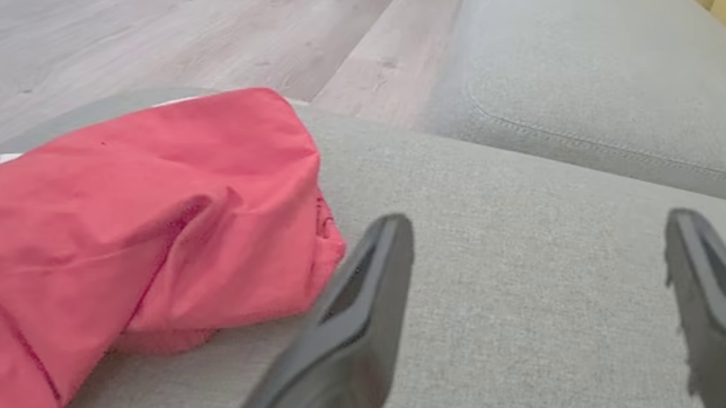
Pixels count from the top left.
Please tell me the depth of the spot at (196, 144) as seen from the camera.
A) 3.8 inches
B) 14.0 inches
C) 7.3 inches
B
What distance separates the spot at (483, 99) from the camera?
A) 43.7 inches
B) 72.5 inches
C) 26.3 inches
C
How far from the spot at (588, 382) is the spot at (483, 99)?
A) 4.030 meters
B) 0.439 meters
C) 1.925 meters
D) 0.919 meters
B
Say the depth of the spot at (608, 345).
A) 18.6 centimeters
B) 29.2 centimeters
B
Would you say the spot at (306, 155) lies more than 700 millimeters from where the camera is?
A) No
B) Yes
A
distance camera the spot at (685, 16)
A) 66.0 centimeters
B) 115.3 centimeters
B
